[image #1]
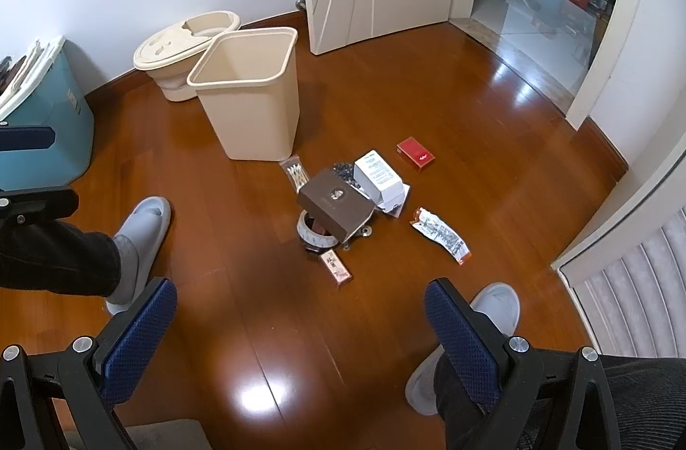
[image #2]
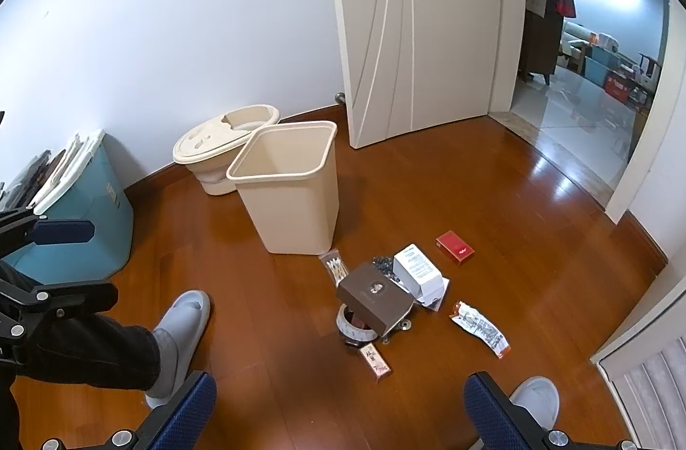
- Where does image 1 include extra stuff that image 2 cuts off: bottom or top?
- bottom
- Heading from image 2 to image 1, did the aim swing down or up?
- down
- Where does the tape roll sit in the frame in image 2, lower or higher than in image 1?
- lower
